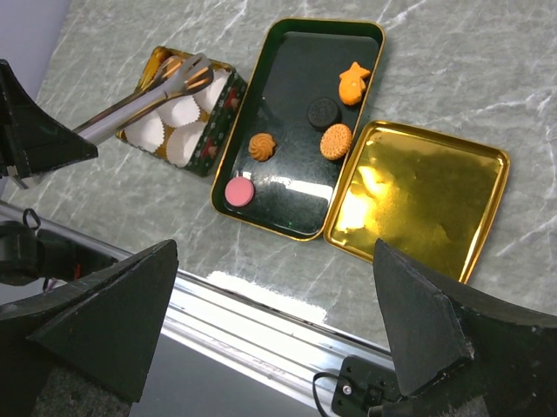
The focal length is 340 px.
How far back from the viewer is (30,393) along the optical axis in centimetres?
6.8

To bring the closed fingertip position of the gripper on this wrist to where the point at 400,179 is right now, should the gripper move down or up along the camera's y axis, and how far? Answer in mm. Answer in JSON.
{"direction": "up", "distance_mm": 52}

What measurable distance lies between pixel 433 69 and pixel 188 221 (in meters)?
0.414

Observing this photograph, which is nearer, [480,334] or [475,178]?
[480,334]

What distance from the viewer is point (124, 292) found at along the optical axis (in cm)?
10.2

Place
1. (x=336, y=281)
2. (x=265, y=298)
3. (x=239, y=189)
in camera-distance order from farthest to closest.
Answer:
(x=239, y=189) > (x=265, y=298) > (x=336, y=281)

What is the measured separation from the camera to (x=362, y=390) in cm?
39.7

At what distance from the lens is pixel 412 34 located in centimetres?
46.3

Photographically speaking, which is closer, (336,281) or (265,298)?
(336,281)

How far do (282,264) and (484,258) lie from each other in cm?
24.6

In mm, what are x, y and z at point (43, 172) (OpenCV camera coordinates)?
(-230, -32, 322)

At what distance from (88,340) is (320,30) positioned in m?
0.529

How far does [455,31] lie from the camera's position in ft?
1.452

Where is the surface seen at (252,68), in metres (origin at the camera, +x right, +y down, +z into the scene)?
(-0.052, -0.223, 0.549)

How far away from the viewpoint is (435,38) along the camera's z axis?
45.0cm

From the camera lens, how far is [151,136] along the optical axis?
22.36 inches

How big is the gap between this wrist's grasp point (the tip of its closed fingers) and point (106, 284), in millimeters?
71

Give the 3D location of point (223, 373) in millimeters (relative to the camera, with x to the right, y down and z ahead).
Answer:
(-86, 231, 469)

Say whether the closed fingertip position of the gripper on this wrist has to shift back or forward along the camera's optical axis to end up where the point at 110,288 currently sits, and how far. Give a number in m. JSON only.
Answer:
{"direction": "back", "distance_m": 0.055}

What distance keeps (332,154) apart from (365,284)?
0.171 meters

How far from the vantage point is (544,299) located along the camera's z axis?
0.357 metres

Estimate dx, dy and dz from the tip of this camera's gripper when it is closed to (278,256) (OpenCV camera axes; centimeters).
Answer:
(-0.5, 5.1, 32.5)

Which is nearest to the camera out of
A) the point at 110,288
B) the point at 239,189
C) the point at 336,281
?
the point at 110,288

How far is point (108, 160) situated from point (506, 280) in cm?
64.9

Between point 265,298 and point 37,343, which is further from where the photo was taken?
point 265,298

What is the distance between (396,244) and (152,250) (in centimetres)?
34.7

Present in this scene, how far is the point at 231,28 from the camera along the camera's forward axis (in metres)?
0.580
